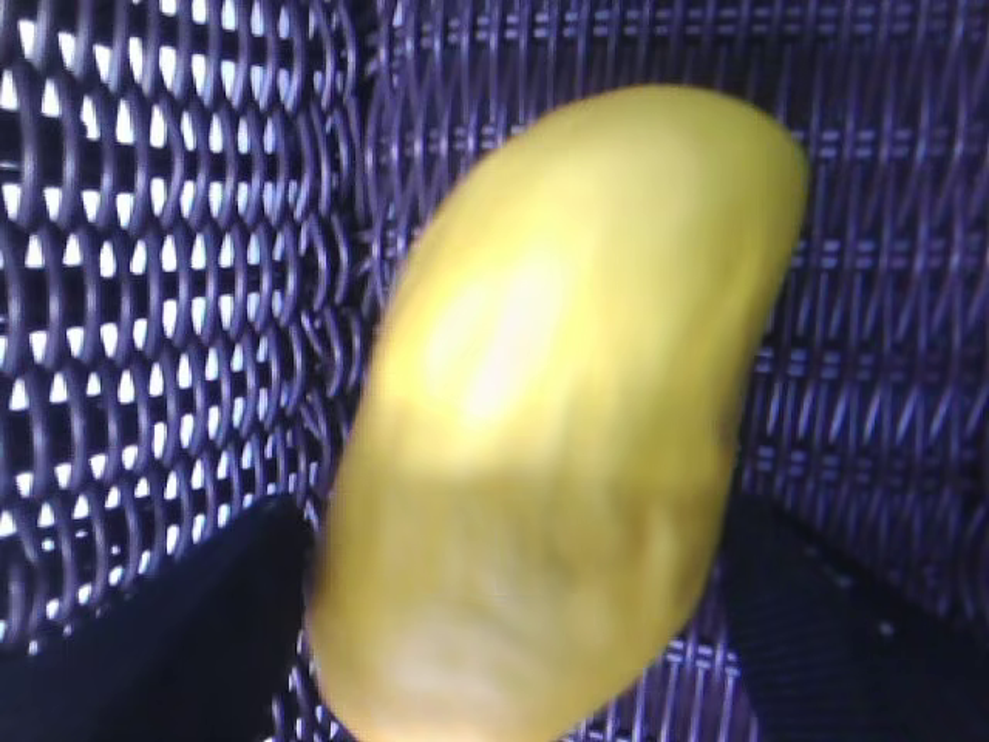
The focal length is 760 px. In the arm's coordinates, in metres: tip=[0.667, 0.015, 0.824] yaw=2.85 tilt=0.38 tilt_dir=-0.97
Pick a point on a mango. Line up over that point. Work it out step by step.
Mango: at (557, 418)
Spot straight below the gripper: (512, 554)
Error right in the picture ≈ 0.010 m
Error up in the picture ≈ 0.026 m
Picture right, in the arm's axes = (cos(yaw), sin(yaw)) = (cos(2.85), sin(2.85)) = (-0.958, 0.287)
Picture up, in the arm's axes = (-sin(yaw), cos(yaw)) = (-0.287, -0.958)
Move = error right * picture right + error up * picture up = 0.010 * (-0.958, 0.287) + 0.026 * (-0.287, -0.958) = (-0.017, -0.022) m
Goal = tip + move = (0.667, 0.015) + (-0.017, -0.022) = (0.650, -0.007) m
Length of the move = sqrt((-0.017)^2 + (-0.022)^2) = 0.028 m
Already lined up (within 0.02 m)? 0.028 >= 0.02, so no
